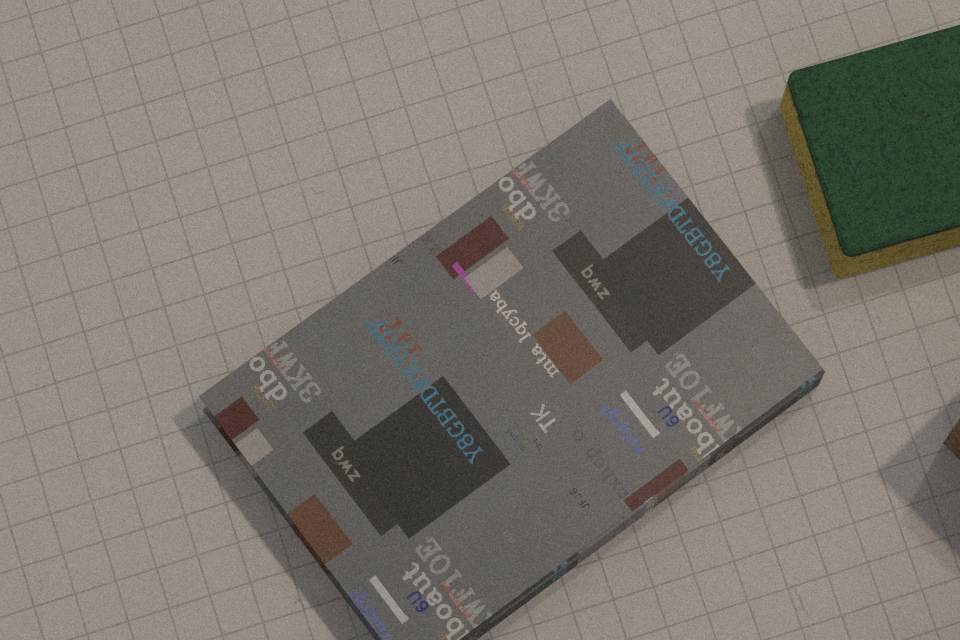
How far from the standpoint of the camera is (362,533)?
50.37 inches

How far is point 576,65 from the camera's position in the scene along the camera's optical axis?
1344 millimetres

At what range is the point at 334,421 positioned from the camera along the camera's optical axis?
1.29 m

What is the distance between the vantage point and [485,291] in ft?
4.26

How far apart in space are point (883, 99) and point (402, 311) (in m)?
0.18

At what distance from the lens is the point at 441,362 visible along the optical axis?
1.29 m

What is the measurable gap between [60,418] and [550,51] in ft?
0.72

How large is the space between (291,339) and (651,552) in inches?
5.75

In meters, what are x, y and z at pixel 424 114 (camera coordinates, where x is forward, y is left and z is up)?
(1.339, 0.020, 0.074)

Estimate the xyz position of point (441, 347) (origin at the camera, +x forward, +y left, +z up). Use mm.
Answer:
(1295, 13, -10)

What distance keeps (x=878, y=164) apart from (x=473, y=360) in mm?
156

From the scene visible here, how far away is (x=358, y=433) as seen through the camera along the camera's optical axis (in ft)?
4.22

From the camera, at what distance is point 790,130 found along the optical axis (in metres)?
1.33

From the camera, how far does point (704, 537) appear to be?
4.280ft

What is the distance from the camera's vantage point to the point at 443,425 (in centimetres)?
128.9

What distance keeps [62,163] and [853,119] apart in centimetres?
28.1

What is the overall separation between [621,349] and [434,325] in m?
0.07

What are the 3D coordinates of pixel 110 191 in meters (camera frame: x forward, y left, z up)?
(1.331, 0.132, 0.046)
